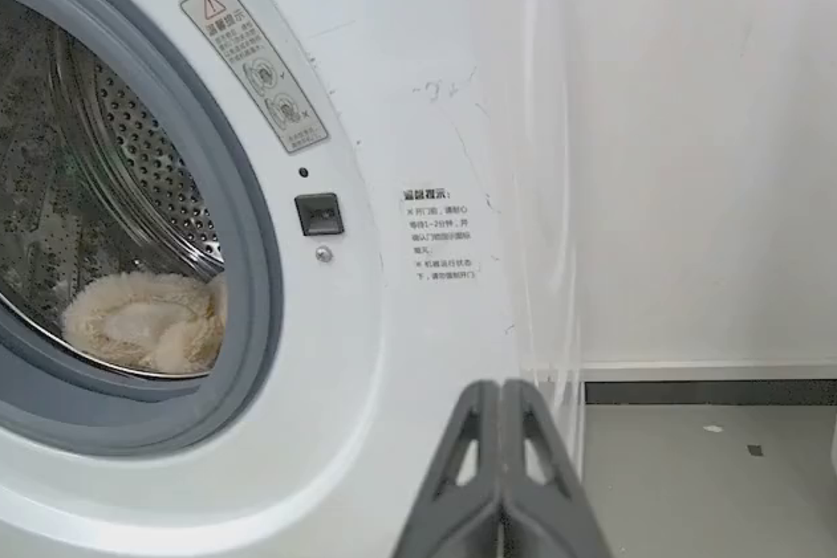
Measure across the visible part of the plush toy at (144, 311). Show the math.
Actual span: about 8.1 cm
Endpoints: (140, 369), (147, 273)
Apparent span = sqrt((147 - 140)^2 + (369 - 273)^2) = 96 px
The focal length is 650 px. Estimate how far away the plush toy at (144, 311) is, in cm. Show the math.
Depth = focal length * actual span / apparent span = 650 * 8.1 / 96 = 54.8 cm
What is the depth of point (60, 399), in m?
0.50
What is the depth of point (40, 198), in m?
0.58
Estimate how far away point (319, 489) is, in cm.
43.0
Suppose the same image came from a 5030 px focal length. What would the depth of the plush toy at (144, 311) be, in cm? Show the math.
Depth = focal length * actual span / apparent span = 5030 * 8.1 / 96 = 424.4 cm
